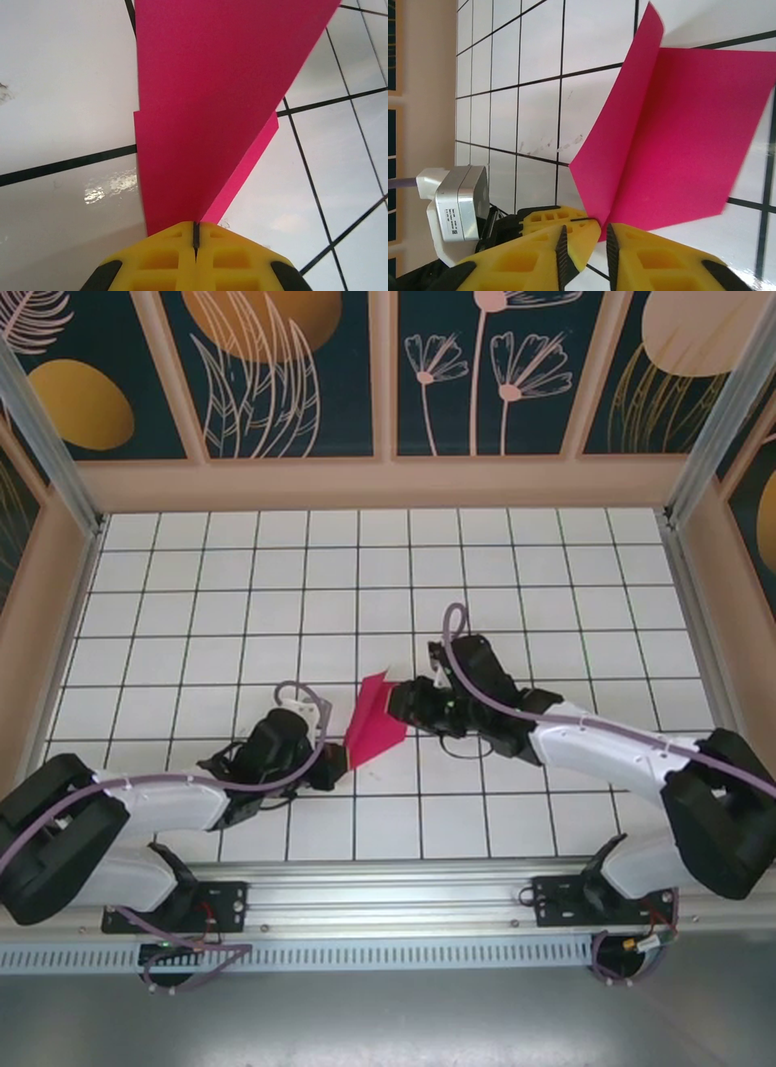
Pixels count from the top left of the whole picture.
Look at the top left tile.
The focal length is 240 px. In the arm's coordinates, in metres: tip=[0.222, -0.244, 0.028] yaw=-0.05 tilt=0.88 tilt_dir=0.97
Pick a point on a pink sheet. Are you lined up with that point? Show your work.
Pink sheet: at (213, 91)
Going straight down, the gripper lands at: (171, 230)
Error right in the image ≈ 0.007 m
Error up in the image ≈ 0.061 m
Image right, in the arm's axes = (cos(yaw), sin(yaw)) = (cos(-0.05), sin(-0.05)) = (0.999, -0.050)
Image up, in the arm's axes = (-sin(yaw), cos(yaw)) = (0.050, 0.999)
Move = error right × image right + error up × image up = 0.007 × (0.999, -0.050) + 0.061 × (0.050, 0.999) = (0.010, 0.061) m
Goal = tip + move = (0.222, -0.244) + (0.010, 0.061) = (0.232, -0.183) m
Distance to move = √(0.010² + 0.061²) = 0.062 m
Lined up (within 0.02 m)? 0.062 ≥ 0.02, so no
